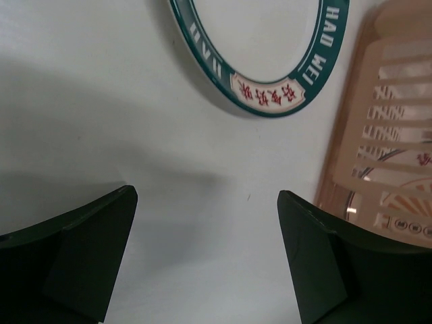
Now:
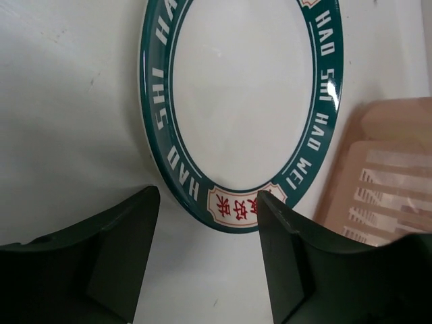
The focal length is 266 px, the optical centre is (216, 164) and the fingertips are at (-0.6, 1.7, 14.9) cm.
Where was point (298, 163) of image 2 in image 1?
[313, 59]
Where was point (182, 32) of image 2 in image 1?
out of view
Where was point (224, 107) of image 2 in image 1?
out of view
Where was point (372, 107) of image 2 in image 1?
[385, 6]
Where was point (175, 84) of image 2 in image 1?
out of view
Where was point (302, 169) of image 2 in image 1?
[317, 66]
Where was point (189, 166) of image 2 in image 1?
[210, 47]
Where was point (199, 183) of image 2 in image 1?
[221, 65]
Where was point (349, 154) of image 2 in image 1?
[364, 59]
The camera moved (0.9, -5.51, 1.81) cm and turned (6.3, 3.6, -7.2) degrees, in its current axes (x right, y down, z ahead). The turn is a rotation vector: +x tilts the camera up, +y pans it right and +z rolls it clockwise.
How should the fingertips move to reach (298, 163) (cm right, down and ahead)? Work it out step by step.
In image 1: (313, 59)
Lens distortion: small
Without the rotation = (313, 59) rotated by (-6.3, -3.6, 7.2) degrees = (301, 104)
Shift in y = 104 - 163 = -59 px
Pixels from centre = 104 - 164 = -60 px
Depth = (focal length * move down - pixels from centre * move ahead) / shift = (266 * (-5.51) - (-60) * 1.81) / (-59) = (-1465.66 - (-108.6)) / (-59) = -1357.06 / (-59) = 23.0 cm
Right of the camera = (x - centre x) * depth / focal length = (298 - 216) * 23.0 / 266 = 7.1 cm
Down from the camera = (y - centre y) * depth / focal length = (163 - 164) * 23.0 / 266 = -0.1 cm
Offset = (right, down, depth) - fingertips = (7.1, -0.1, 23.0) - (-0.6, 1.7, 14.9) = (7.7, -1.8, 8.1) cm
Is that point where the fingertips would close? no
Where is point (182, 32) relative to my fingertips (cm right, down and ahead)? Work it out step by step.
In image 1: out of view, so can't triangulate
Depth ≈ 14.2 cm
Right of the camera = (x - centre x) * depth / focal length = (182 - 216) * 14.2 / 266 = -1.8 cm
Down from the camera = (y - centre y) * depth / focal length = (32 - 164) * 14.2 / 266 = -7.0 cm
Offset = (right, down, depth) - fingertips = (-1.8, -7.0, 14.2) - (-0.6, 1.7, 14.9) = (-1.2, -8.7, -0.7) cm
Is that point where the fingertips would close? no
